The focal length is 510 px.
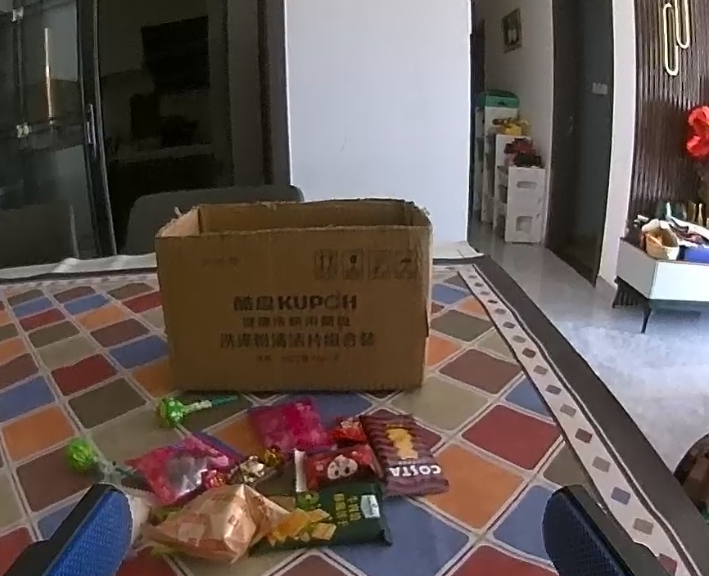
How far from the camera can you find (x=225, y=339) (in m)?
0.427

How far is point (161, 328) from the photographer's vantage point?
601 millimetres

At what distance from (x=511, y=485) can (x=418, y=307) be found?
0.164 metres

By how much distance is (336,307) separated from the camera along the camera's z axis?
41.9cm

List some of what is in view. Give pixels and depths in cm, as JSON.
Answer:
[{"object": "open cardboard box", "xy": [294, 299], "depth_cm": 41.6}, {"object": "dark red packet marked COSTA", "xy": [404, 454], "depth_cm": 35.3}, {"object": "orange crinkled packet", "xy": [220, 519], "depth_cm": 25.0}, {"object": "green packet", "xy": [327, 515], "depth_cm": 29.4}]

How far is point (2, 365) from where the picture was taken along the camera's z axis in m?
0.503

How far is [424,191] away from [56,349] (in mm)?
1353

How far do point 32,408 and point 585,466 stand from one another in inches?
20.00

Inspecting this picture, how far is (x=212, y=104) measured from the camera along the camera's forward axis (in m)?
1.781

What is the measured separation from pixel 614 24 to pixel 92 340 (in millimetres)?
2972

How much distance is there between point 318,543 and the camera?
280 millimetres

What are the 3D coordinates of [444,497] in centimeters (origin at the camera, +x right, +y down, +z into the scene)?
(6.3, 14.3, 32.2)

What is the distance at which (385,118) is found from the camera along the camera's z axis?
5.235 ft

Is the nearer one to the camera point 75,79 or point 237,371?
point 237,371

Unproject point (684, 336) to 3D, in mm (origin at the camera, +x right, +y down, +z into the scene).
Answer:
(1736, 212, 2232)

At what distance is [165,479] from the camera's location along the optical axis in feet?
1.006

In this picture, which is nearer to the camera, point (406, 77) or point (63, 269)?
point (63, 269)
